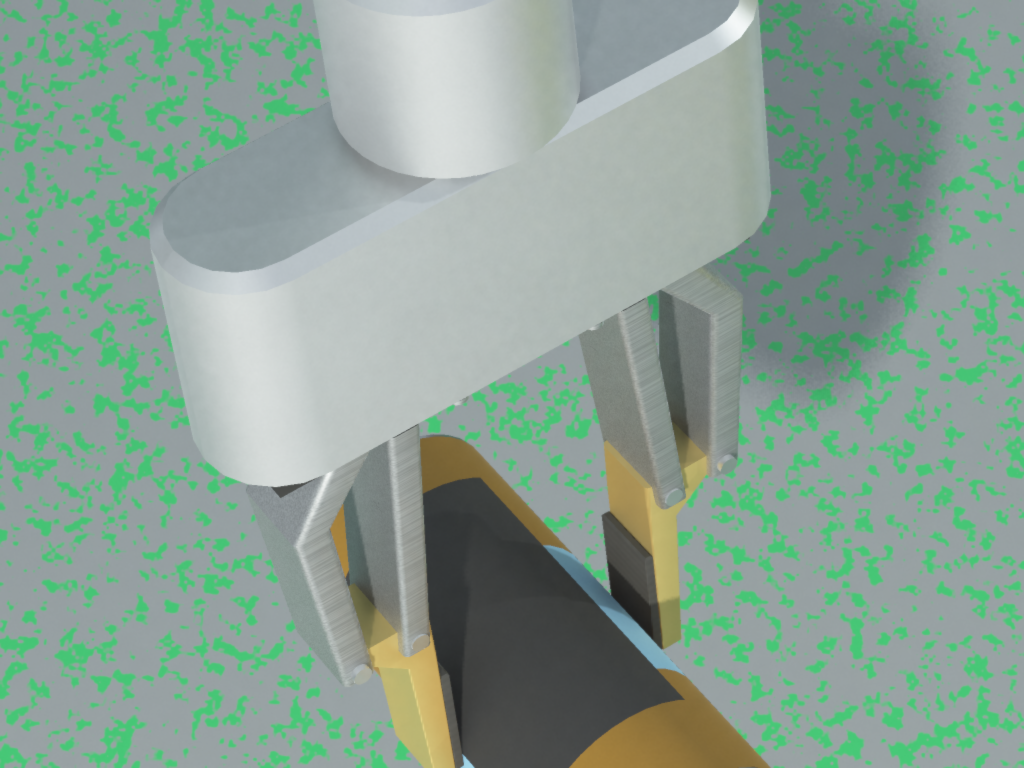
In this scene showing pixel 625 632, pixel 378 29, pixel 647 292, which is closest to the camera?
pixel 378 29

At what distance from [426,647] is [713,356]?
0.090 meters

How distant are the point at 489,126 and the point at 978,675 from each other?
36.0 cm

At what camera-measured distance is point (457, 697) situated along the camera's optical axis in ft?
3.129

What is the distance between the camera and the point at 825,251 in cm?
117.6

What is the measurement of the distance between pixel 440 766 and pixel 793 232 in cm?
27.7

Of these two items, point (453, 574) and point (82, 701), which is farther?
point (82, 701)

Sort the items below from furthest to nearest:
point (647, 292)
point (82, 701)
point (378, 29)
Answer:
point (82, 701)
point (647, 292)
point (378, 29)

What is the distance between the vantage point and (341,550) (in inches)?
38.74

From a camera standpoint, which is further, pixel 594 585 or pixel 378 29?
pixel 594 585

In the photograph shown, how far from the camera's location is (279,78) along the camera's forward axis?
1.200 meters

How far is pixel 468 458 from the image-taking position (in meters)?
0.996

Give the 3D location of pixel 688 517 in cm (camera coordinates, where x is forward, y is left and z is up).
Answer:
(113.9, -4.8, -3.6)

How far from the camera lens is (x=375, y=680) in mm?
1117

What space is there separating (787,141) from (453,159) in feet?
1.284

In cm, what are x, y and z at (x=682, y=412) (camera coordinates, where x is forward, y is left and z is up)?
(94.1, -3.8, -0.6)

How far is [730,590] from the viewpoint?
3.705ft

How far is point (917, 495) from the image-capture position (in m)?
1.142

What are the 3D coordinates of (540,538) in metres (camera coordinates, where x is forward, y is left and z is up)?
(0.976, -0.007, -0.036)

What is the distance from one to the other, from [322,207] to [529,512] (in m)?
0.186

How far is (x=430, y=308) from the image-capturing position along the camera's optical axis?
83.8 cm

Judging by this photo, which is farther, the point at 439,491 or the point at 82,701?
the point at 82,701
